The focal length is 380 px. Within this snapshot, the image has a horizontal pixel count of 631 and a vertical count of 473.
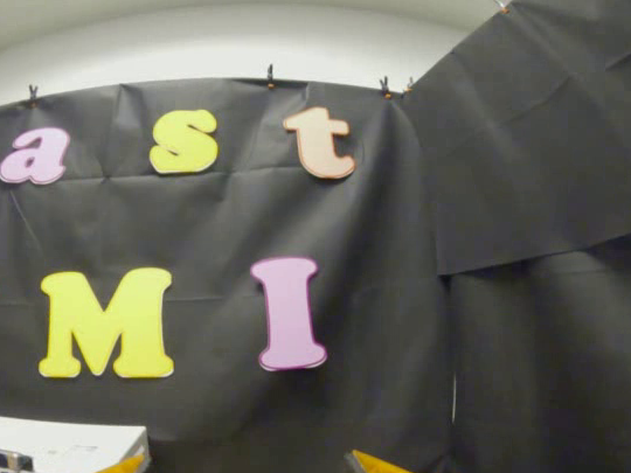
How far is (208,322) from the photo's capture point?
86.9 cm

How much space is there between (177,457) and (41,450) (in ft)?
1.283

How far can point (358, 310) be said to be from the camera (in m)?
0.972

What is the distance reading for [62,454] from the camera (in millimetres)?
417

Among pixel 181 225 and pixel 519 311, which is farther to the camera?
pixel 181 225

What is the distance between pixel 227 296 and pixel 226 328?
0.305 feet

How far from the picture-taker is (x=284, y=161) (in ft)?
3.475

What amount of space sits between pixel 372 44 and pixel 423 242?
39.03 inches

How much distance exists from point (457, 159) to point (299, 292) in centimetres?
60.8

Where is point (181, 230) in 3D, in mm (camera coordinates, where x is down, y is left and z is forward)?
(-25, 343, 935)

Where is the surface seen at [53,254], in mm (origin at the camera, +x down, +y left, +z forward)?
(21, 694, 833)

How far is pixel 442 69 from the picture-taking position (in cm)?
102.2

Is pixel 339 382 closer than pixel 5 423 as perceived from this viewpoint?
No

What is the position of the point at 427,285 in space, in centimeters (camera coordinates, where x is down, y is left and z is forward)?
(14.0, -31.3, 100.8)

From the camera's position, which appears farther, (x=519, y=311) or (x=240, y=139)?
(x=240, y=139)

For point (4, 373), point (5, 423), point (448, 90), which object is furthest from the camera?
point (448, 90)

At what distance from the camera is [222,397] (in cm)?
80.6

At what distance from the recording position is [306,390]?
0.862 meters

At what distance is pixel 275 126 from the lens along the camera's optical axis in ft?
3.606

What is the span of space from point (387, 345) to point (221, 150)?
0.759m

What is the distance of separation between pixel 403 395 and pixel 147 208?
88.7 cm

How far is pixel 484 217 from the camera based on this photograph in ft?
2.916

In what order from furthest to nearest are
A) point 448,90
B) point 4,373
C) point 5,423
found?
1. point 448,90
2. point 4,373
3. point 5,423
